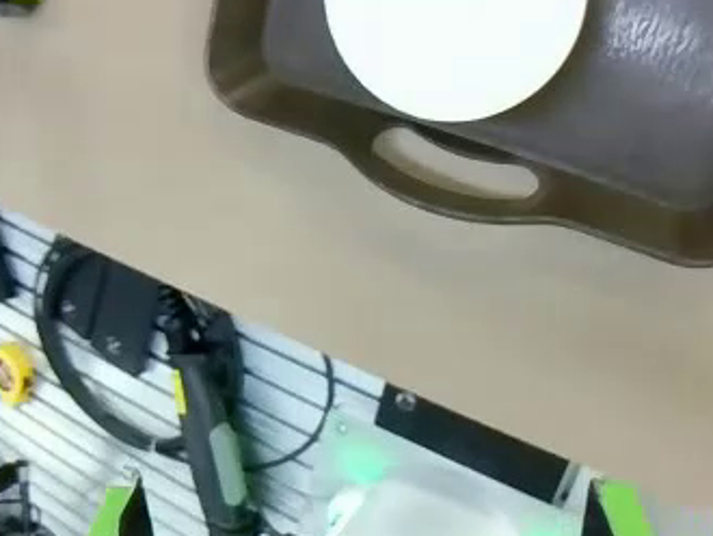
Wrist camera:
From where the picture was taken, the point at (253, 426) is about 67.7 centimeters away.
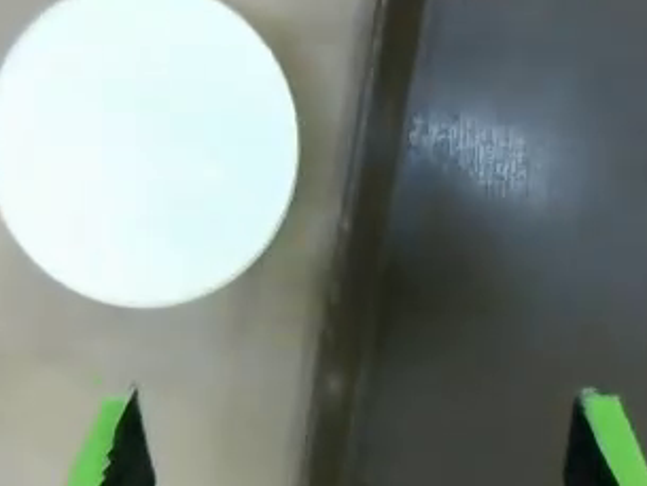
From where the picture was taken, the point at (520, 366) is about 31.4 centimeters away.
